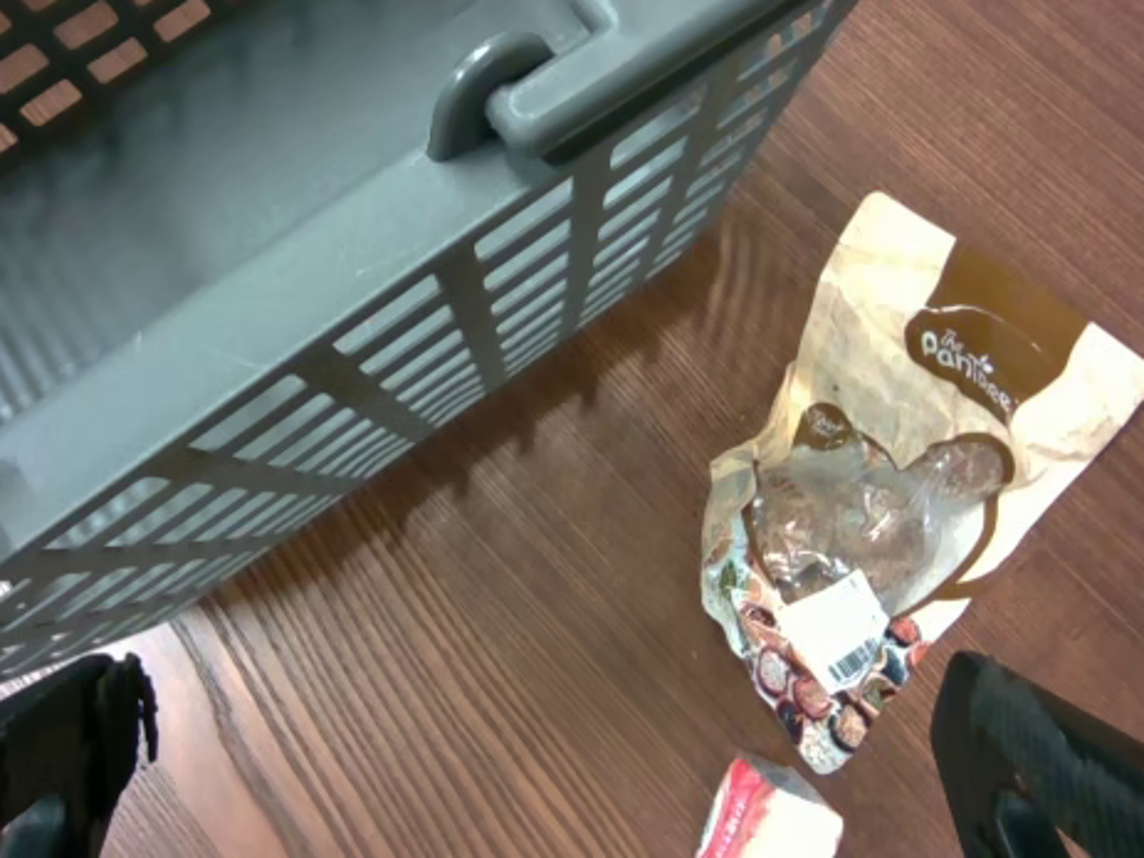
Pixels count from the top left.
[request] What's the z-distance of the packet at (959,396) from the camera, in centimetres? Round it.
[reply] 33 cm
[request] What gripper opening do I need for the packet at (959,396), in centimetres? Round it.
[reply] 12 cm
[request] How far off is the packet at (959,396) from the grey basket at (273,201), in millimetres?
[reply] 319 mm
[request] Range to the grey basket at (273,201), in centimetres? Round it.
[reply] 38 cm
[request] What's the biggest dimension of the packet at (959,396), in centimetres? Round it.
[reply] 20 cm
